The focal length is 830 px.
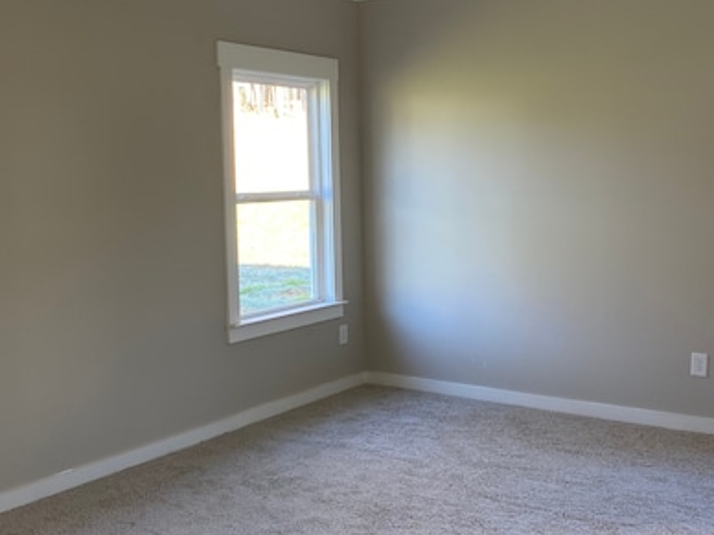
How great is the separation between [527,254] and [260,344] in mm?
1579

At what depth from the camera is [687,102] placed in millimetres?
4088

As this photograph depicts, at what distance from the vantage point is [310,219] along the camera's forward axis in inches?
199

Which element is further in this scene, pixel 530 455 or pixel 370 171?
pixel 370 171

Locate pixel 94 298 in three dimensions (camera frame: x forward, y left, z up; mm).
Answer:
(3807, 1181, -137)

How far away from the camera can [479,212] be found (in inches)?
190

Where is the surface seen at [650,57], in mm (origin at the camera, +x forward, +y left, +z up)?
(4161, -1503, 1074)

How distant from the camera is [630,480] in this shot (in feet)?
12.0

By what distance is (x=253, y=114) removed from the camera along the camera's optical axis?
460 cm

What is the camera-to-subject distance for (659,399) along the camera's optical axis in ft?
14.3

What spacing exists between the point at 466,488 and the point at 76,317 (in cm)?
186

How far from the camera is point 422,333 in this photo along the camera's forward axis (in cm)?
519

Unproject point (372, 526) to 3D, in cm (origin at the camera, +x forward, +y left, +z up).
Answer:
(326, -6, -99)

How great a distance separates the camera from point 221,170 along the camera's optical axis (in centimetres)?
435

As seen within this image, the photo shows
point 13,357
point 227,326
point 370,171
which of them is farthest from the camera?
point 370,171

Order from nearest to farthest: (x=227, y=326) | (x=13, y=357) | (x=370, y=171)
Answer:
(x=13, y=357), (x=227, y=326), (x=370, y=171)

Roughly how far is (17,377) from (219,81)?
1750 mm

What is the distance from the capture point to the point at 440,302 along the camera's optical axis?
16.7 ft

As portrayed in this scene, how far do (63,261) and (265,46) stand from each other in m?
1.66

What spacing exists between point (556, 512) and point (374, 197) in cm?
249

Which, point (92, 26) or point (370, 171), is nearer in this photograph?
point (92, 26)

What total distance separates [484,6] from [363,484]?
2.71 meters

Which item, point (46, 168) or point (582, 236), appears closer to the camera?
point (46, 168)
